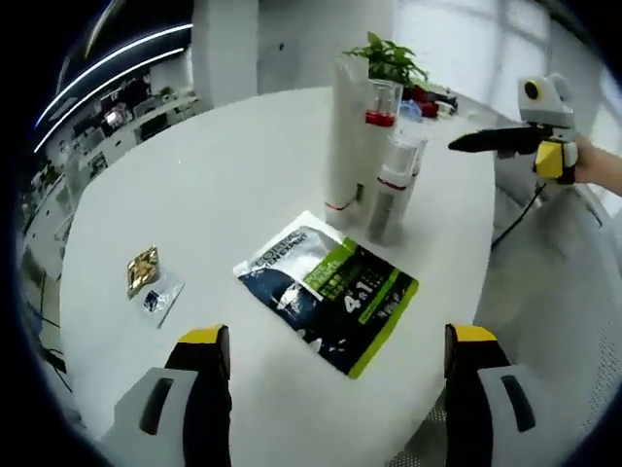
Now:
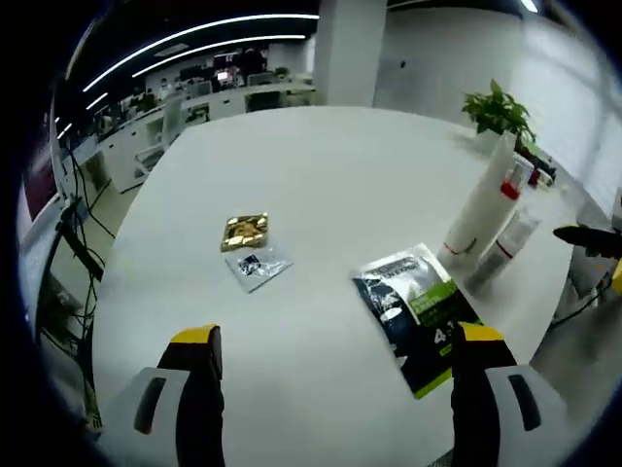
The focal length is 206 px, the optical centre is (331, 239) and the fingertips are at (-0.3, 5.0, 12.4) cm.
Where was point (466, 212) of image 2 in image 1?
[331, 160]
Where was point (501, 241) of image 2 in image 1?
[381, 176]
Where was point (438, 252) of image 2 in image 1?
[325, 214]
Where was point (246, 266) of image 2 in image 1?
[149, 304]
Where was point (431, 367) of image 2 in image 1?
[354, 340]
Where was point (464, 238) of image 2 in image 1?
[342, 189]
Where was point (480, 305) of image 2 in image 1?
[394, 254]
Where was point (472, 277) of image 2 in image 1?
[372, 227]
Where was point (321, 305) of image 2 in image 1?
[217, 314]
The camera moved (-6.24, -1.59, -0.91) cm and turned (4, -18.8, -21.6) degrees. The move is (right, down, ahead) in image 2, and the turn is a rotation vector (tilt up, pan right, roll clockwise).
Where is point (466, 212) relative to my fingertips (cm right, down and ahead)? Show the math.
In image 1: (331, 160)
Lens distortion: too large to triangulate
Depth by eye ≈ 18.8 cm
Right of the camera ≈ 14.6 cm
Down from the camera ≈ -2.9 cm
From the fingertips = (right, down, depth) - fingertips = (14.6, -2.9, 18.8) - (-0.3, 5.0, 12.4) = (14.9, -7.9, 6.4) cm
If I closed now, would that point be between the fingertips? no
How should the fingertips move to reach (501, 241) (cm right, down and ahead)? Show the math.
In image 1: (381, 176)
Lens distortion: too large to triangulate
Depth by eye ≈ 16.0 cm
Right of the camera ≈ 17.5 cm
Down from the camera ≈ 0.2 cm
From the fingertips = (right, down, depth) - fingertips = (17.5, 0.2, 16.0) - (-0.3, 5.0, 12.4) = (17.8, -4.8, 3.6) cm
If I closed now, would that point be between the fingertips? no
